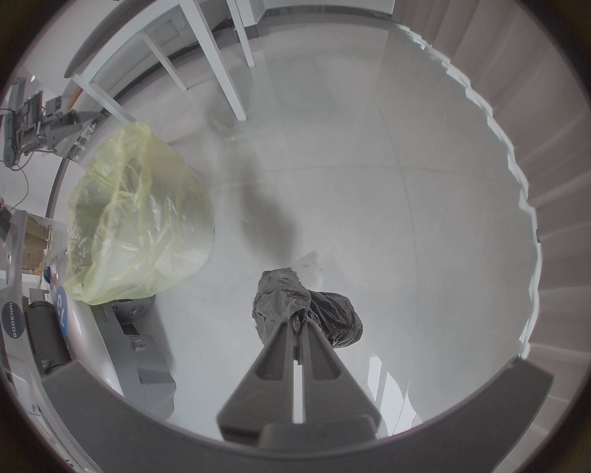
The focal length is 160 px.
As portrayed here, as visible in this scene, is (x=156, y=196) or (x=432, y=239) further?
(x=432, y=239)

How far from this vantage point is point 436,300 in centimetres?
27.0

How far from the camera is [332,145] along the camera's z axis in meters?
0.348

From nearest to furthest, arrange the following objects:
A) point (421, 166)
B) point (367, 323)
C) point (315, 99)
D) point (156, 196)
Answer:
point (156, 196)
point (367, 323)
point (421, 166)
point (315, 99)

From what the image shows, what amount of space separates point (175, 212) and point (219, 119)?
42.2cm

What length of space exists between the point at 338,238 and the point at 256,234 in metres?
0.170

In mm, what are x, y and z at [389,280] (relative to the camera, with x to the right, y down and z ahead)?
(191, 88, 291)

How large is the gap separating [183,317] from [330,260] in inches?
14.97

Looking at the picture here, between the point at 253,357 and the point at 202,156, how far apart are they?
20.86 inches

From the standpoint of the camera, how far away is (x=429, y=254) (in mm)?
287

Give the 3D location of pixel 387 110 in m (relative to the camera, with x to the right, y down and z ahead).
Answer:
(0.271, -0.375, 0.353)

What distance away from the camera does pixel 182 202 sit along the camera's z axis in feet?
0.598

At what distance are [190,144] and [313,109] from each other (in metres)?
0.390

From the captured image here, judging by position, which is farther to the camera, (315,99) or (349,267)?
(315,99)

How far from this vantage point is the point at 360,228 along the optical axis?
31.3cm

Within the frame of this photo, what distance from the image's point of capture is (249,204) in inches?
13.62

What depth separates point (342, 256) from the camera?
309 millimetres

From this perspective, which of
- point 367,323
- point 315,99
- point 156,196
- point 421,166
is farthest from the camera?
point 315,99

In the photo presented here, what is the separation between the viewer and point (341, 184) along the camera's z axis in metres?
0.331

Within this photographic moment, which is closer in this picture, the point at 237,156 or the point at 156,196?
the point at 156,196

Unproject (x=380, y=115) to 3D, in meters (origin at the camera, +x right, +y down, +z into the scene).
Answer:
(0.242, -0.343, 0.351)

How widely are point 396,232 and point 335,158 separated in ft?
0.699

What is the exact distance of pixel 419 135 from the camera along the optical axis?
33.1 centimetres
